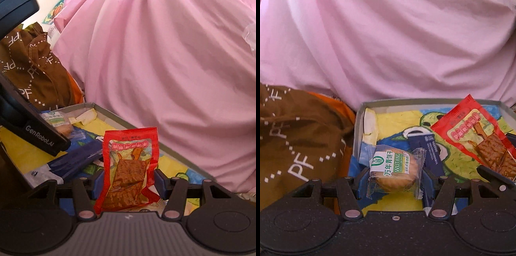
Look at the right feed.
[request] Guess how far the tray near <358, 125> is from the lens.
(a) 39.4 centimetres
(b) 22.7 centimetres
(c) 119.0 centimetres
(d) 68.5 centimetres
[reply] (b) 22.7 centimetres
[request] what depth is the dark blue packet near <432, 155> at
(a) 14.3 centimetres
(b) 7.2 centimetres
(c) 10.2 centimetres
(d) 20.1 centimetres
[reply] (d) 20.1 centimetres
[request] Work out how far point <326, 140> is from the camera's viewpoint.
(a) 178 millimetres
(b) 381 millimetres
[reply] (a) 178 millimetres
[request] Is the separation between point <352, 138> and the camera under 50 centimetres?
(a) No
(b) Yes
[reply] (b) Yes
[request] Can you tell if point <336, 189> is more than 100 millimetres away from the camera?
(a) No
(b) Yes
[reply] (a) No
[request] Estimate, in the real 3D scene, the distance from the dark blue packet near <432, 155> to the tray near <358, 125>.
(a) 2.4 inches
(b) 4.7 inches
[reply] (b) 4.7 inches
